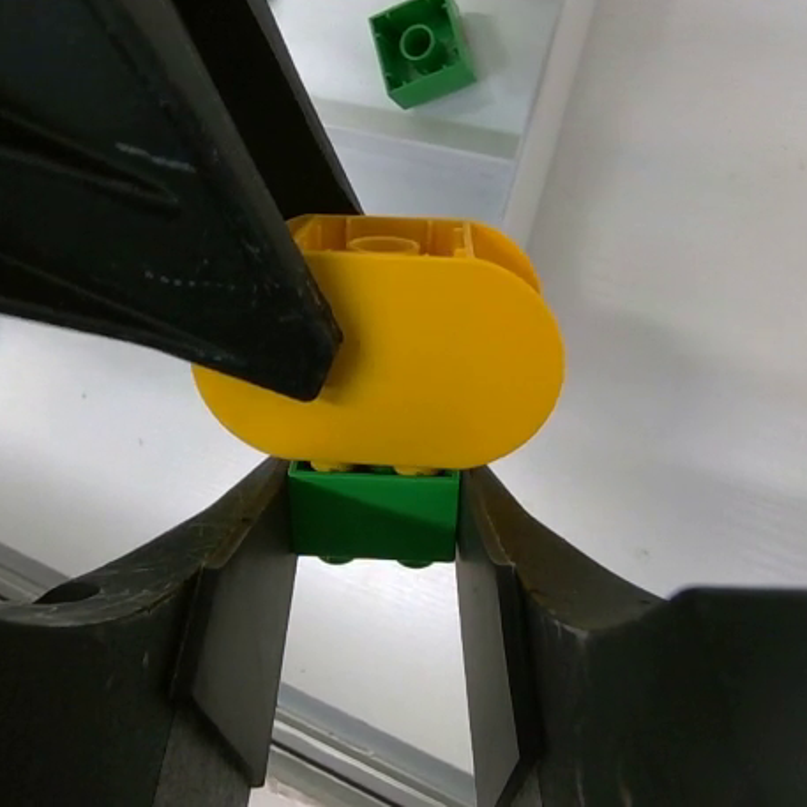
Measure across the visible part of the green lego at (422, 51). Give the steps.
Physical span ≈ 3.5 cm
Edge pixels: (406, 1), (437, 95)
Span in pixels = √((437 - 406)² + (95 - 1)²) = 99 px
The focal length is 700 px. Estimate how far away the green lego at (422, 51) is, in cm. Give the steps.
Depth = focal length × physical span / span in pixels = 700 × 3.5 / 99 = 24.7 cm
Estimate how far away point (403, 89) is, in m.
0.259
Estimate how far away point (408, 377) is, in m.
0.112
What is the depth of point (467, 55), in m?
0.255
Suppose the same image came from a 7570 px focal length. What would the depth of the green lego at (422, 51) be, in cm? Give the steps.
Depth = focal length × physical span / span in pixels = 7570 × 3.5 / 99 = 267.6 cm
